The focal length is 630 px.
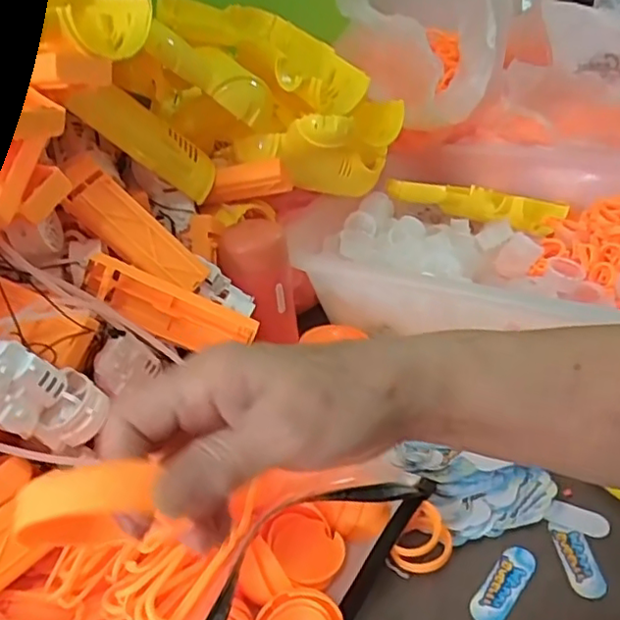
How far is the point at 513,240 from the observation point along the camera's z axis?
502 mm

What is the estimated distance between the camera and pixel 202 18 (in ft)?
1.591

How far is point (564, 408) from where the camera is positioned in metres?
0.252

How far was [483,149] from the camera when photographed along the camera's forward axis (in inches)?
25.72

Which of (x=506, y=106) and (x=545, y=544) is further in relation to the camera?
(x=506, y=106)

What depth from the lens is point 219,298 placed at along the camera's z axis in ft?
1.415

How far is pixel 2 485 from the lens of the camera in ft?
1.012

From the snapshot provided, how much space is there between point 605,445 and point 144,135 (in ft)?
1.135

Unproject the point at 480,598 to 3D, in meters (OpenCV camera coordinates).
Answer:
(0.089, 0.152, 0.328)

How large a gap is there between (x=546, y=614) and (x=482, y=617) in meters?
0.033

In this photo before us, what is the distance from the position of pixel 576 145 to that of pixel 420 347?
451 millimetres

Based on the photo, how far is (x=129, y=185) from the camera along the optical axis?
46.2 centimetres

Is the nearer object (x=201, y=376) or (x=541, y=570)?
(x=201, y=376)

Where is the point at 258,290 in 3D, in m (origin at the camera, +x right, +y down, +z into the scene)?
(-0.038, -0.014, 0.458)

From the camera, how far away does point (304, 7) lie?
84.3cm

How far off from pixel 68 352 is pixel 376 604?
0.703 feet

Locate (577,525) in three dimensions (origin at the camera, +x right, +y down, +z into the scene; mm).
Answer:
(153, 123, 358)

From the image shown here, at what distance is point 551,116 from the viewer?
58.8 cm

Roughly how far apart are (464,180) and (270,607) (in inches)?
19.68

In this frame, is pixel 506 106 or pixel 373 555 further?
pixel 506 106

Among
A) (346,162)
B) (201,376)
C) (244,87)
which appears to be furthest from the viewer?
(346,162)

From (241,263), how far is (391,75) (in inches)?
11.69

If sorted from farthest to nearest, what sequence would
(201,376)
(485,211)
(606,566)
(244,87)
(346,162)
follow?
(485,211)
(346,162)
(244,87)
(606,566)
(201,376)
